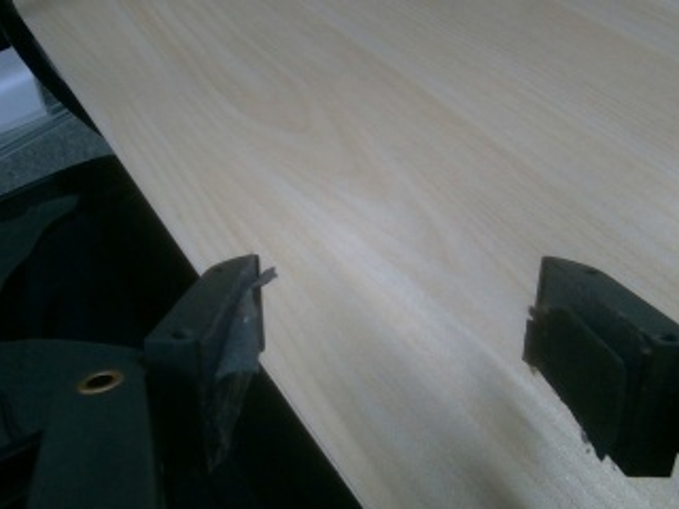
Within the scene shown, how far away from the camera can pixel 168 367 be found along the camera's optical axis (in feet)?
0.21

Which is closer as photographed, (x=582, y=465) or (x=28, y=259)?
(x=582, y=465)

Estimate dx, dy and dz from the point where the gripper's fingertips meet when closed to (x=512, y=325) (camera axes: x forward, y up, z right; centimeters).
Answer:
(1.6, -1.4, 3.6)

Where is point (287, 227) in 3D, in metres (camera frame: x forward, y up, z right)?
(0.155, 0.009, -0.017)

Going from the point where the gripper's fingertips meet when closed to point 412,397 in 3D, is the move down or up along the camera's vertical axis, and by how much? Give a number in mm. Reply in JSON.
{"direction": "down", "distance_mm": 32}

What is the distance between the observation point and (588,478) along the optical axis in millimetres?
107

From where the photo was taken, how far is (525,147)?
0.16 metres

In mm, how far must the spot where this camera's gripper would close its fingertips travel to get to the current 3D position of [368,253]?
35

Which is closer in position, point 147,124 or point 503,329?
point 503,329

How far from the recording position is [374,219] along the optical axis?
0.15 metres

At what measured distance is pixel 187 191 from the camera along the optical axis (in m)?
0.17

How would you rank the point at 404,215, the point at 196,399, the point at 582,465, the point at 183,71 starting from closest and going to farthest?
the point at 196,399, the point at 582,465, the point at 404,215, the point at 183,71

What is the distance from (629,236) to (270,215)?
0.376 feet

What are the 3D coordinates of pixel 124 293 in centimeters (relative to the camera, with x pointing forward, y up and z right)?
(25.2, -2.1, -11.6)

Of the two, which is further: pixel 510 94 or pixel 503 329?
pixel 510 94

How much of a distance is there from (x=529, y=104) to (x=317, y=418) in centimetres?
13.5

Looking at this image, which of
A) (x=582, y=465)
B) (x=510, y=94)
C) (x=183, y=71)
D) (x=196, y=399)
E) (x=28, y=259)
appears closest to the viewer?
(x=196, y=399)

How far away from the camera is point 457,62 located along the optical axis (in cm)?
18.7

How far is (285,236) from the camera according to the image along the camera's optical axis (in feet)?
0.50

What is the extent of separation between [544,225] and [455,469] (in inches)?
3.08

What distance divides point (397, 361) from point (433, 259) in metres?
0.03

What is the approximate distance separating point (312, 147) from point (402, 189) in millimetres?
39

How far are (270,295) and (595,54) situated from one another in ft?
0.52

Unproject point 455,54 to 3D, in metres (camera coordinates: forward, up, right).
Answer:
(0.189, 0.083, 0.048)

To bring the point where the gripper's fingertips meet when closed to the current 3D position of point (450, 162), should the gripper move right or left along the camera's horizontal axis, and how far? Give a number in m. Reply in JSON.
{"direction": "right", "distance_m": 0.026}

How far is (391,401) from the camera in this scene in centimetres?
12.2

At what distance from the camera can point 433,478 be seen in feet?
0.37
